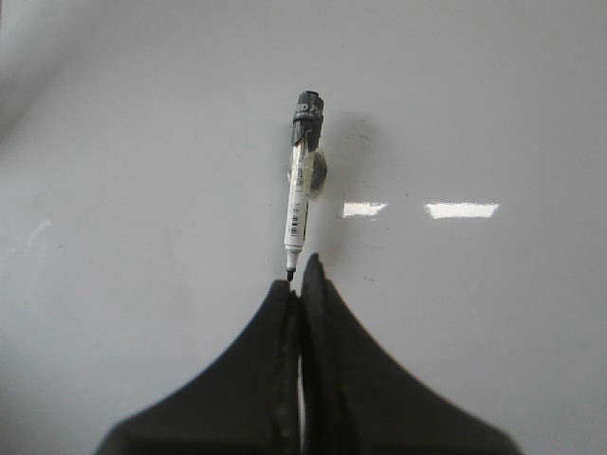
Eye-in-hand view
- Can you tell how far the white marker located at x=301, y=203 is from the camera?
1. 503 millimeters
2. 129 millimeters
3. 203 millimeters
4. 319 millimeters
- 4.
- Of the spot at pixel x=360, y=139 and the spot at pixel x=340, y=385, which sits deeper in the scene?
1. the spot at pixel x=360, y=139
2. the spot at pixel x=340, y=385
- 1.
- The whiteboard located at x=143, y=171 is how far from the camera?
1. 1630 millimeters
2. 3478 millimeters
3. 358 millimeters
4. 764 millimeters
- 3.
- How far does the spot at pixel x=310, y=435 lie from the point of view of this shot?
1. 26 millimeters
2. 50 millimeters
3. 176 millimeters
4. 94 millimeters
- 4.
- the camera and the spot at pixel x=150, y=393 less than 250 millimeters apart?
1. No
2. Yes
- 1.
- The white marker located at x=301, y=203 to the whiteboard located at x=143, y=171, how far?
1. 129 millimeters
2. 239 millimeters
3. 70 millimeters
- 1.
- From the camera's point of view, is the spot at pixel x=137, y=19 more than 200 millimeters away?
1. No
2. Yes
- 2.
